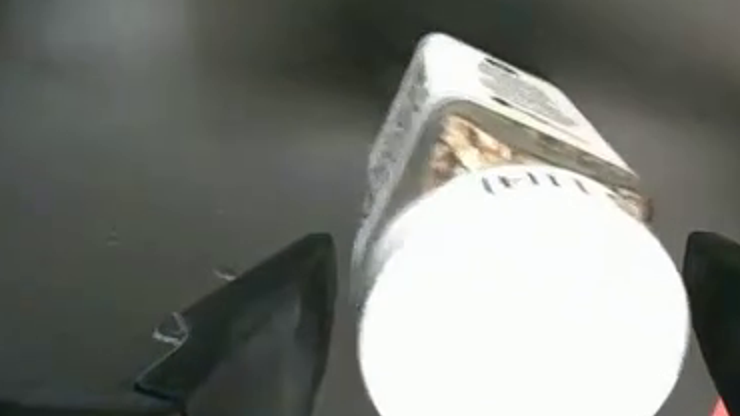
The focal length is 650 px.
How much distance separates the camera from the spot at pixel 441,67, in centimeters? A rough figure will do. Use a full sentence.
The spot at pixel 441,67 appears at a camera distance of 14 centimeters.

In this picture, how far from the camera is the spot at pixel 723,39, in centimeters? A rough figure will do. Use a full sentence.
The spot at pixel 723,39 lies at roughly 17 centimeters from the camera.

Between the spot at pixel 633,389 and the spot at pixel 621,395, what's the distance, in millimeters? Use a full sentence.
Taking depth into account, the spot at pixel 633,389 and the spot at pixel 621,395 are 2 millimeters apart.

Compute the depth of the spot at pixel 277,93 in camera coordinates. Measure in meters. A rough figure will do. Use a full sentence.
From where the picture was taken, the spot at pixel 277,93 is about 0.18 meters away.

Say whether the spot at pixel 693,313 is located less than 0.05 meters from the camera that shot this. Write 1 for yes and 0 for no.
0

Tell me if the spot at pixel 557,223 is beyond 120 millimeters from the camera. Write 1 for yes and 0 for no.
0

